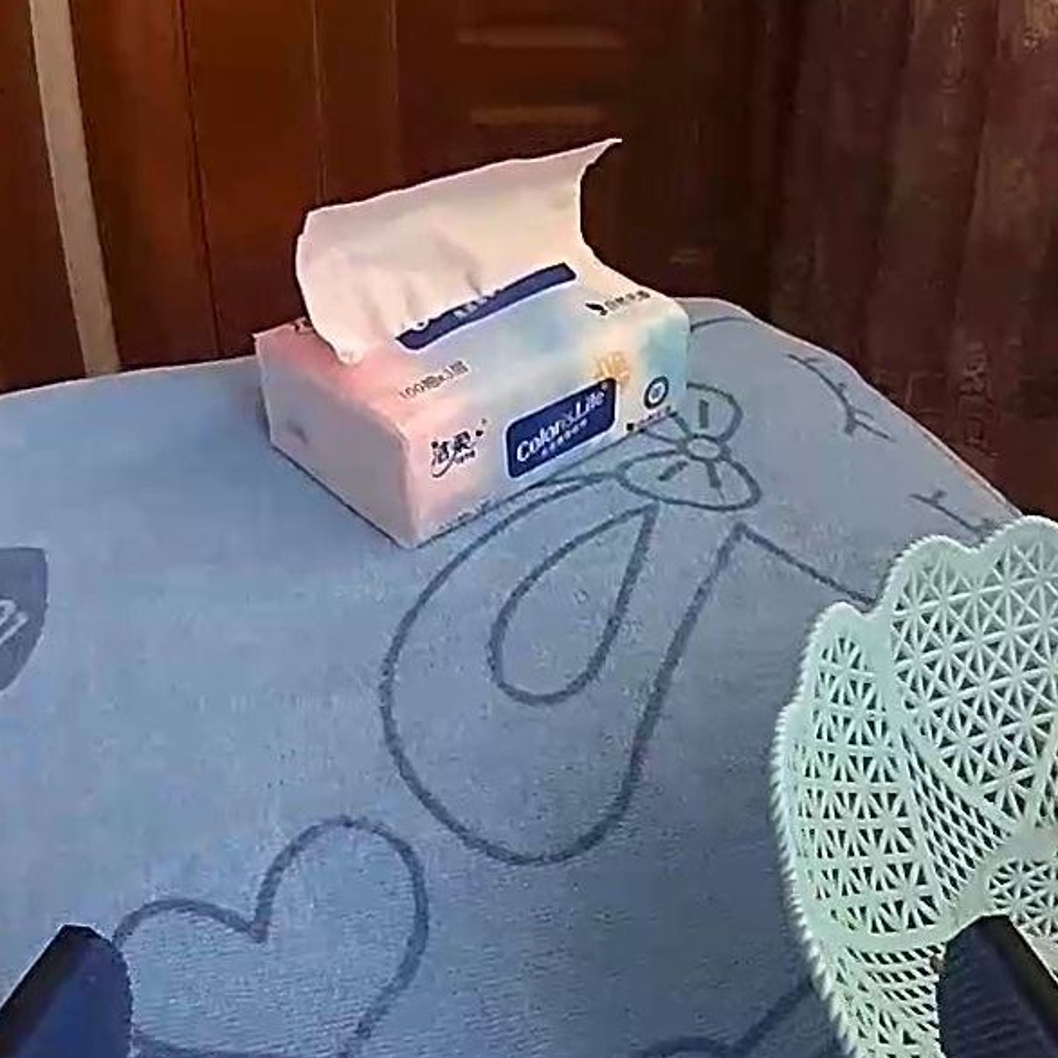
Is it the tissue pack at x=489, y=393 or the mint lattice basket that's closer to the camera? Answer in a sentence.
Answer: I'd say the mint lattice basket.
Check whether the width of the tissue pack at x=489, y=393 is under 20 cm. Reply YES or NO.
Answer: YES
